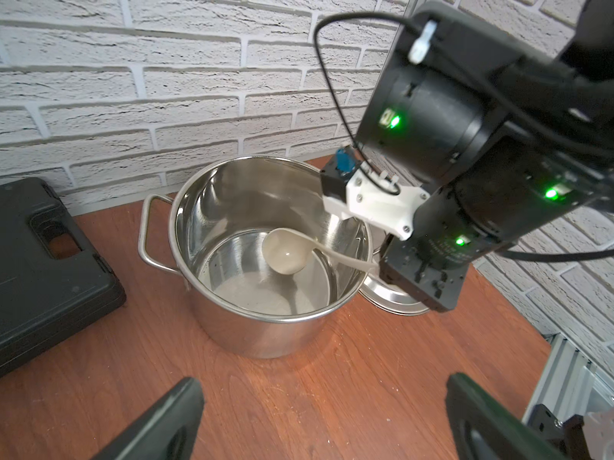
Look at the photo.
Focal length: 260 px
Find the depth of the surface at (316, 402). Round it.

38 cm.

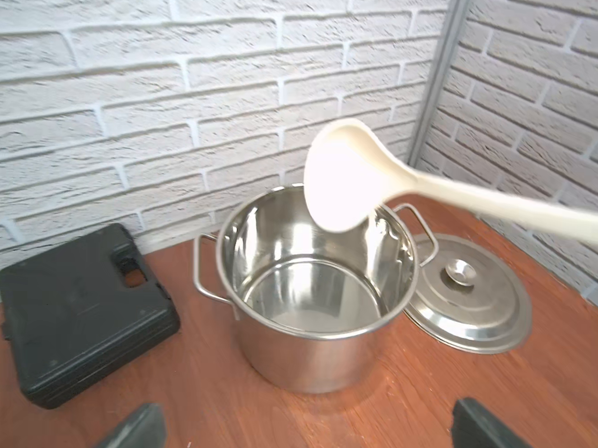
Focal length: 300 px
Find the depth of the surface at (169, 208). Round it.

61 cm.

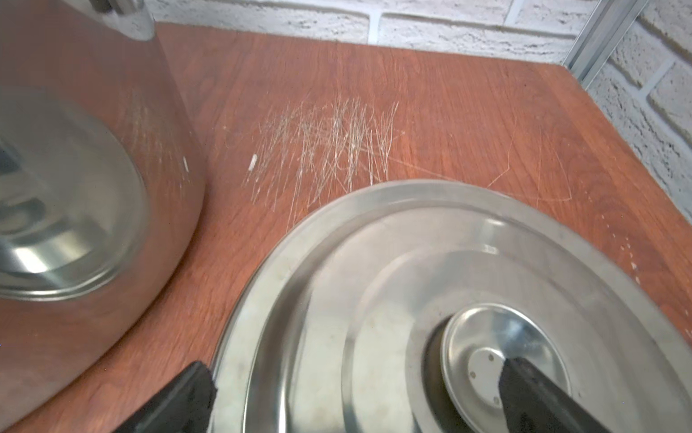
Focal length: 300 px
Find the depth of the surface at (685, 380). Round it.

14 cm.

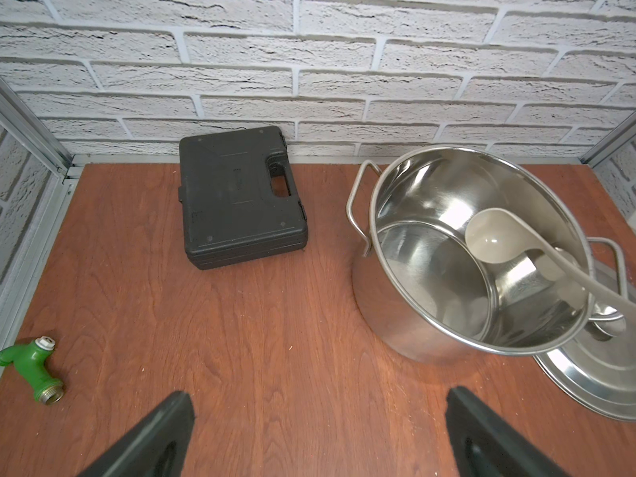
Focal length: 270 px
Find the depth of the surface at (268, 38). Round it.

41 cm.

